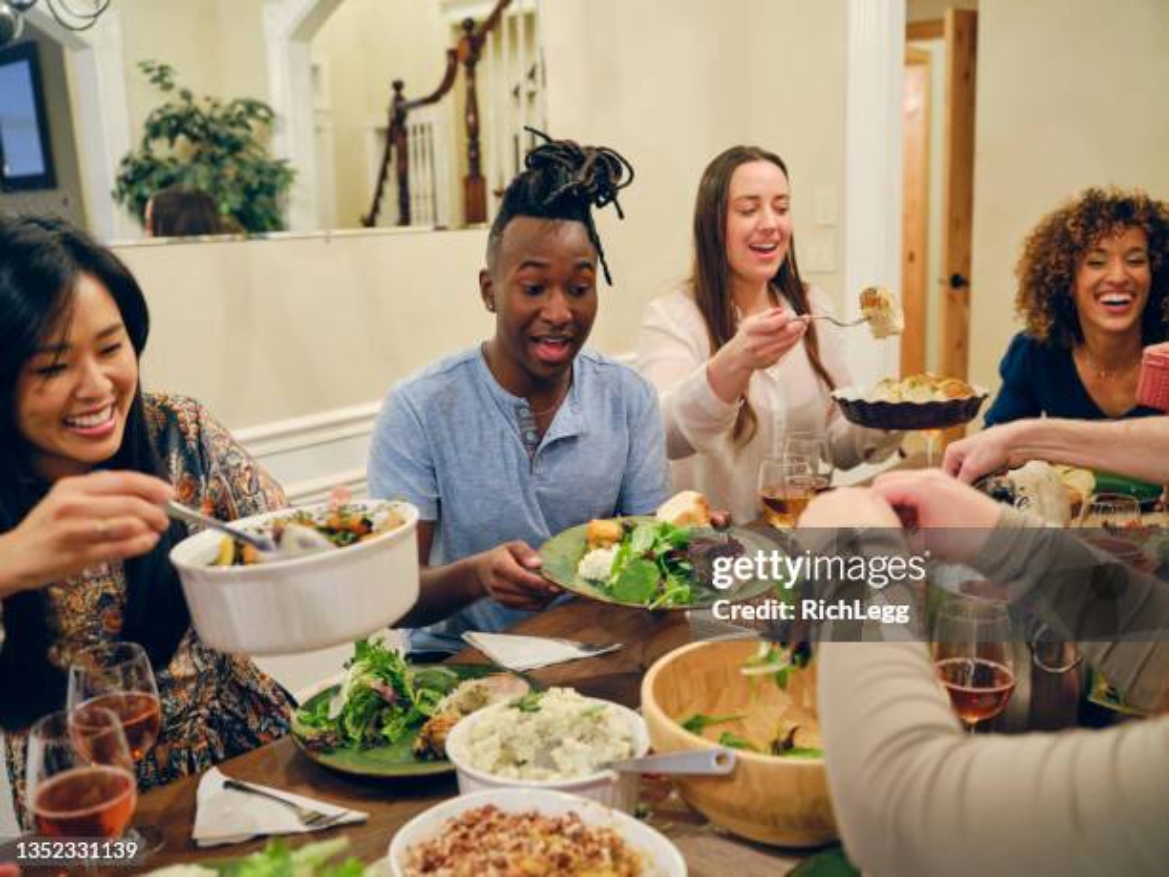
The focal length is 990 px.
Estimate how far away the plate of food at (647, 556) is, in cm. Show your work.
Edge pixels: (540, 562), (784, 562)
True span ≈ 35.8 cm
Span in the image = 784 - 540 = 244 px
Distance = focal length * true span / span in the image = 990 * 35.8 / 244 = 145.3 cm
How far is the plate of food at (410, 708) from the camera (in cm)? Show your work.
Edge pixels: (292, 732), (533, 682)
True span ≈ 28.5 cm
Span in the image = sqrt((533 - 292)^2 + (732 - 682)^2) = 246 px
Distance = focal length * true span / span in the image = 990 * 28.5 / 246 = 114.7 cm
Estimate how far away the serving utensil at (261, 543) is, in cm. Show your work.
Edge pixels: (167, 513), (334, 546)
True span ≈ 16.3 cm
Span in the image = sqrt((334 - 167)^2 + (546 - 513)^2) = 170 px
Distance = focal length * true span / span in the image = 990 * 16.3 / 170 = 94.9 cm
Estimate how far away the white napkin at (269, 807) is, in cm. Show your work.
Edge pixels: (203, 773), (365, 821)
True span ≈ 17.2 cm
Span in the image = sqrt((365 - 203)^2 + (821 - 773)^2) = 169 px
Distance = focal length * true span / span in the image = 990 * 17.2 / 169 = 100.8 cm
